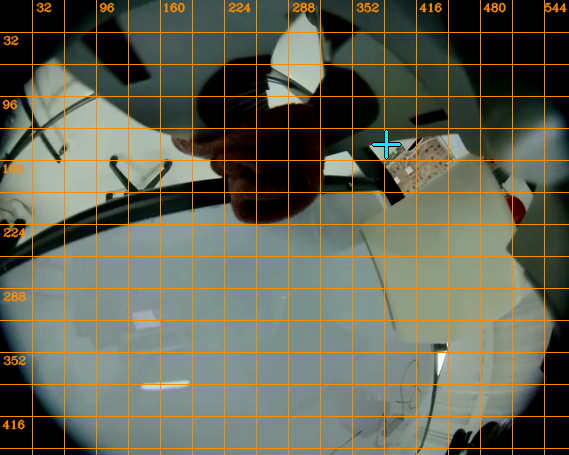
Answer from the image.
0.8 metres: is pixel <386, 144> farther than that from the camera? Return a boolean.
true
